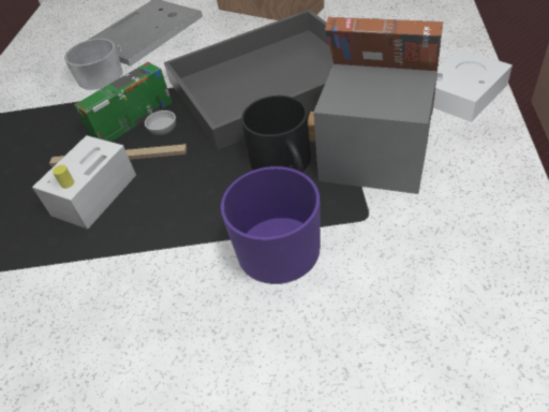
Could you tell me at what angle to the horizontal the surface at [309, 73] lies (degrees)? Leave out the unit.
0
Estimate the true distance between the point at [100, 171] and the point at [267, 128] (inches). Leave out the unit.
9.7
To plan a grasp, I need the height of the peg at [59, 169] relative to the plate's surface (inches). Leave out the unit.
1.0
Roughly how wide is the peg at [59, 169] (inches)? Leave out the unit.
0.7
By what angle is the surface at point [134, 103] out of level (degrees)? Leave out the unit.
90
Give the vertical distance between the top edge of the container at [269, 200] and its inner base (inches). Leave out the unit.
3.4
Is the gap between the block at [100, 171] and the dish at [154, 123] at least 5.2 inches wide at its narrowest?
no
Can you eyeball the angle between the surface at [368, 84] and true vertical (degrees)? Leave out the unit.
90
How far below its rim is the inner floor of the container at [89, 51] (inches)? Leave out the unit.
1.9
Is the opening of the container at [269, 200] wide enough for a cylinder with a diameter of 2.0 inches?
yes
